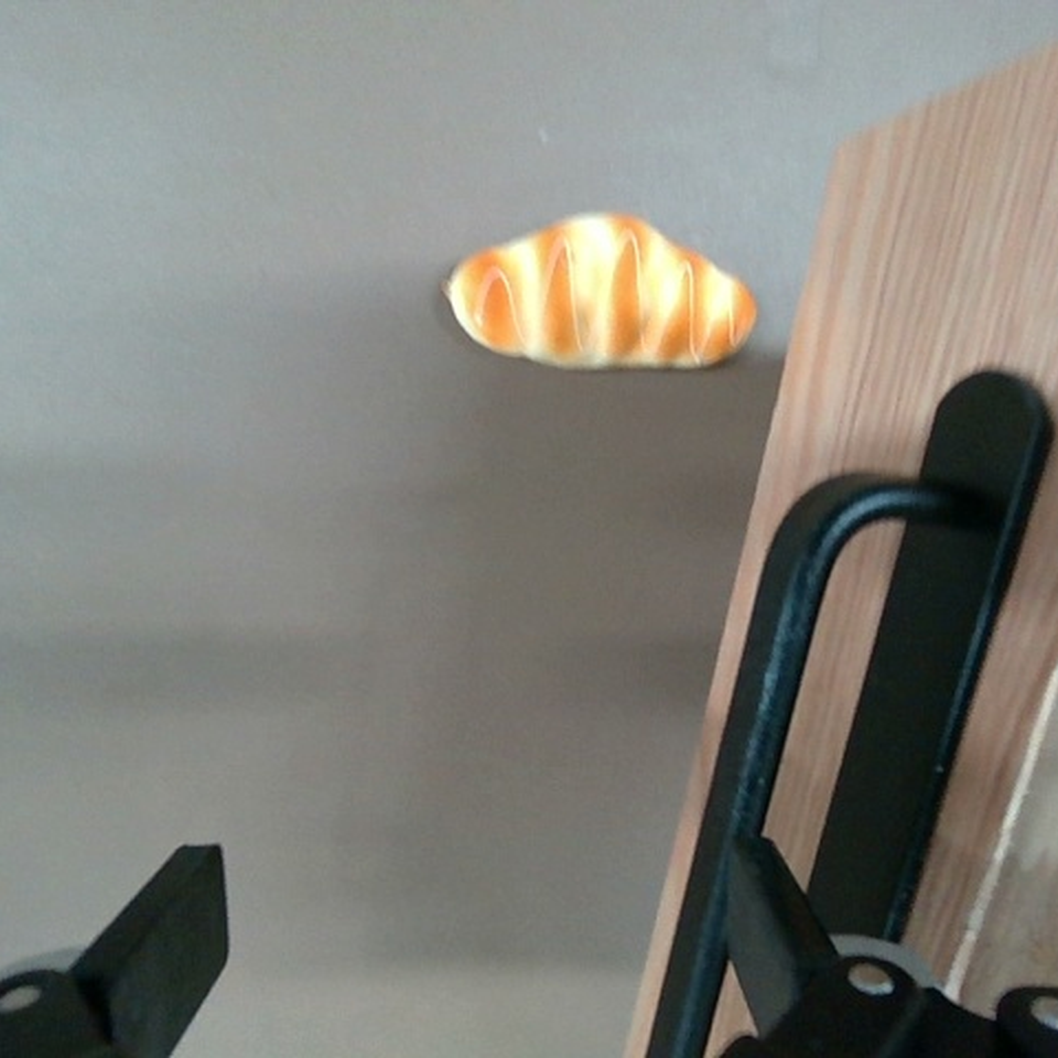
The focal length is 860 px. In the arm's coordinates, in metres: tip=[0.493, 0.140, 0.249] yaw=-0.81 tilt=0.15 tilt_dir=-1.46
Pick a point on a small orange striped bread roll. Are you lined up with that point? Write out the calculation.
Small orange striped bread roll: at (598, 294)
Where the gripper would land: (440, 522)
Gap right in the image ≈ 0.068 m
Gap up in the image ≈ 0.101 m
Image right, in the arm's axes = (cos(yaw), sin(yaw)) = (cos(-0.81), sin(-0.81)) = (0.689, -0.724)
Image up, in the arm's axes = (-sin(yaw), cos(yaw)) = (0.724, 0.689)
Move = gap right × image right + gap up × image up = 0.068 × (0.689, -0.724) + 0.101 × (0.724, 0.689) = (0.120, 0.020) m
New position = tip + move = (0.493, 0.140) + (0.120, 0.020) = (0.613, 0.160) m
Length of the move = √(0.120² + 0.020²) = 0.122 m
Lined up (within 0.02 m)? 0.122 ≥ 0.02, so no
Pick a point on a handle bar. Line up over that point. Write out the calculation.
Handle bar: at (792, 664)
Where the gripper would land: (440, 522)
Gap right in the image ≈ 0.056 m
Gap up in the image ≈ 0.033 m (measured in the arm's xy plane; from this camera angle, the point appears below the landing spot)
Image right, in the arm's axes = (cos(yaw), sin(yaw)) = (cos(-0.81), sin(-0.81)) = (0.689, -0.724)
Image up, in the arm's axes = (-sin(yaw), cos(yaw)) = (0.724, 0.689)
Move = gap right × image right + gap up × image up = 0.056 × (0.689, -0.724) + 0.033 × (0.724, 0.689) = (0.062, -0.018) m
New position = tip + move = (0.493, 0.140) + (0.062, -0.018) = (0.555, 0.122) m
Length of the move = √(0.062² + (-0.018)²) = 0.065 m
Lined up before moving (within 0.02 m)? 0.065 ≥ 0.02, so no
